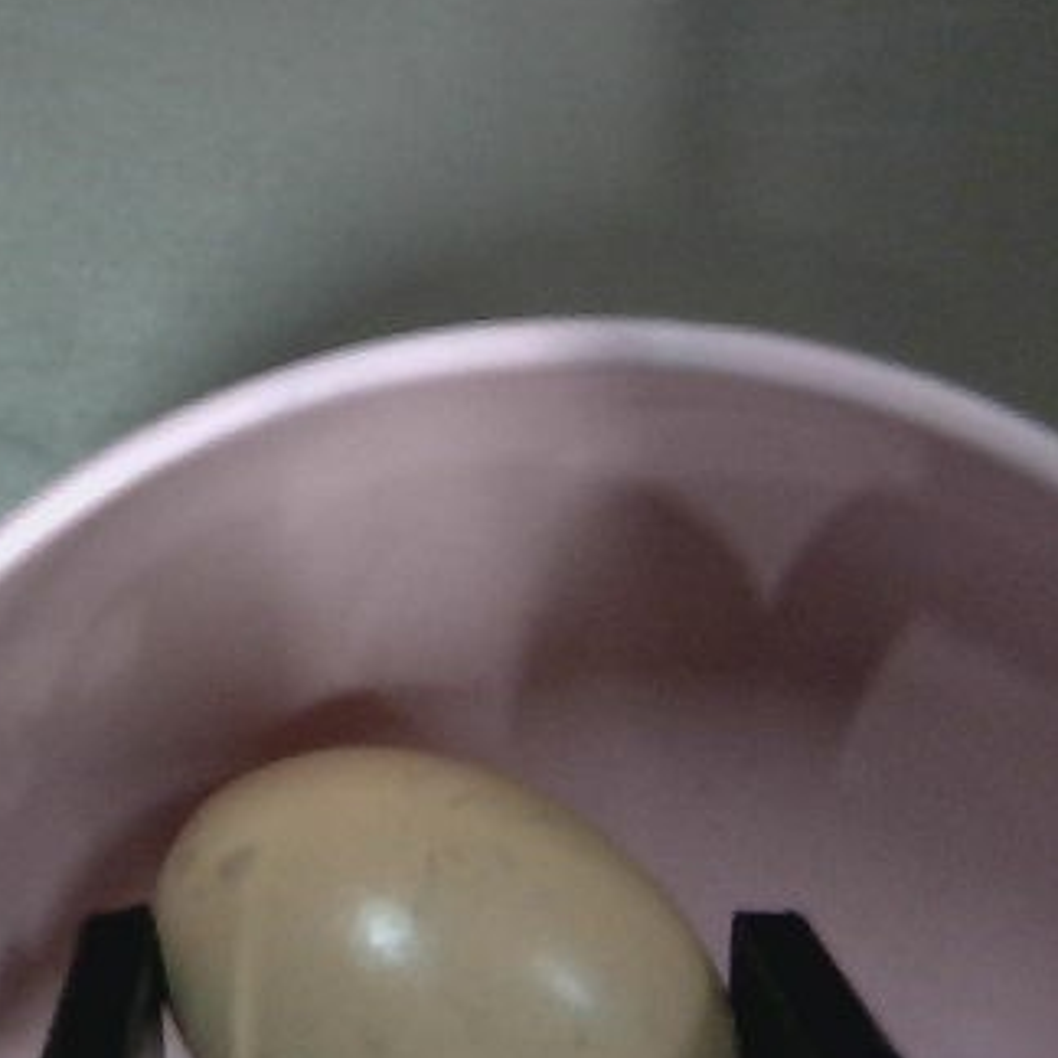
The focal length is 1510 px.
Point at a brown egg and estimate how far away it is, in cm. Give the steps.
Pixel: (455, 1007)
Opposite edges: (171, 987), (720, 987)
Span in pixels = 720 - 171 = 549 px
Physical span: about 5.0 cm
Depth = focal length * physical span / span in pixels = 1510 * 5.0 / 549 = 13.8 cm
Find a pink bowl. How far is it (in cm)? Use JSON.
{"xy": [876, 664], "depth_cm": 14.6}
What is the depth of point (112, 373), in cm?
16.2
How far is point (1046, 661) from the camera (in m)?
0.127
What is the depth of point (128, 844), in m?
0.158
